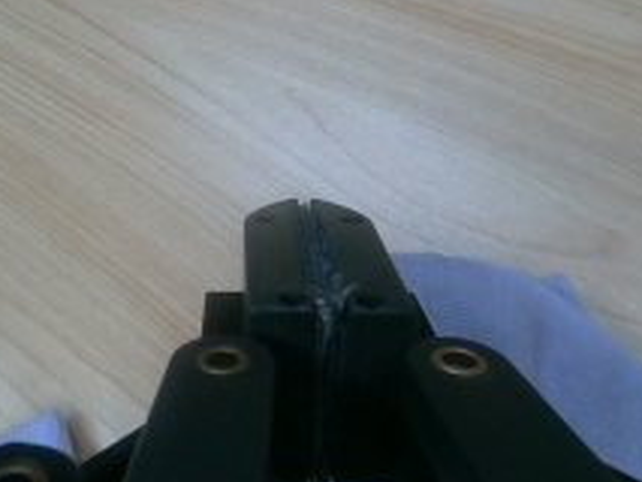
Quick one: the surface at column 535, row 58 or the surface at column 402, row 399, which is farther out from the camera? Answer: The surface at column 535, row 58.
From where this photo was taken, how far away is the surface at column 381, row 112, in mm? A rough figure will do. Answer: 191mm.
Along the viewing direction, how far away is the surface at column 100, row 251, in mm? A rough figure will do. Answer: 188mm.
